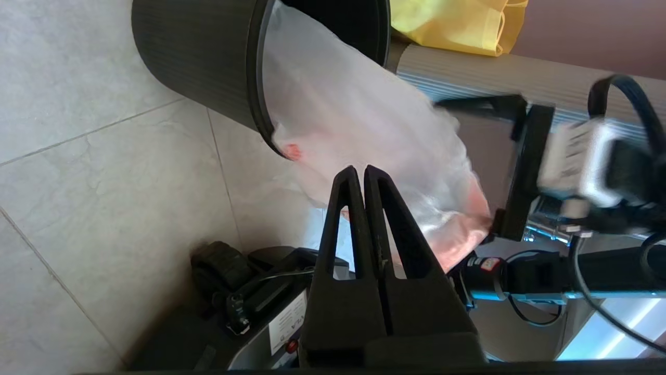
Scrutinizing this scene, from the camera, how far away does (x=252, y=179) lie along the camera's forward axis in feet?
2.438

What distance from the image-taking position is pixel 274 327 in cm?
55.0

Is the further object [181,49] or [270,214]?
[270,214]

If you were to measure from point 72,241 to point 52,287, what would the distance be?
0.243 feet

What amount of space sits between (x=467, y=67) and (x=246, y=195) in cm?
59.2

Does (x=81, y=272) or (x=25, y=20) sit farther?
(x=81, y=272)

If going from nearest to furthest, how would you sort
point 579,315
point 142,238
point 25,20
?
point 25,20
point 142,238
point 579,315

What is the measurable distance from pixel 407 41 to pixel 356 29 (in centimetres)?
44.6

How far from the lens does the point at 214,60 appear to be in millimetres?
349

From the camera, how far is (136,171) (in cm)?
52.6

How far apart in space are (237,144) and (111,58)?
0.263m

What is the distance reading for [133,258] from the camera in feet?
1.888

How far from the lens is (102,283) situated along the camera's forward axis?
0.545 meters

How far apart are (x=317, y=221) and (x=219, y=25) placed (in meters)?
0.745

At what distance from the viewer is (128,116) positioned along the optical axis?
0.488 metres

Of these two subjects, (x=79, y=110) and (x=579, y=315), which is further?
(x=579, y=315)

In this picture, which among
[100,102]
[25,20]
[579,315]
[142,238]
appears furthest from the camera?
[579,315]

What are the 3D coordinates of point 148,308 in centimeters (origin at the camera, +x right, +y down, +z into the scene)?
(-35.1, 22.3, 63.7)

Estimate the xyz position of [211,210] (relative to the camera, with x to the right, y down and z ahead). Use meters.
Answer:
(-0.244, 0.038, 0.678)

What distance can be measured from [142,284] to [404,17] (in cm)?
81.5

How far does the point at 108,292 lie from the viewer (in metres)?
0.560

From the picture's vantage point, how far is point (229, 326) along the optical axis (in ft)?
1.720

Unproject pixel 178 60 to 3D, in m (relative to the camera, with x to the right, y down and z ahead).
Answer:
(-0.185, -0.157, 0.403)
